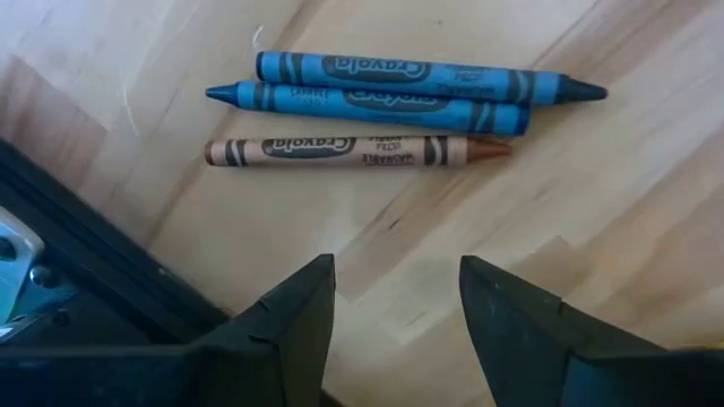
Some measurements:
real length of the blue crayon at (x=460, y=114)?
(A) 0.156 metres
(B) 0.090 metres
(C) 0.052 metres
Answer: (B)
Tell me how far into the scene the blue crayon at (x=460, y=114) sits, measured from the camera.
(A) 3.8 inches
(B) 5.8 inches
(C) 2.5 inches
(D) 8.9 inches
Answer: (A)
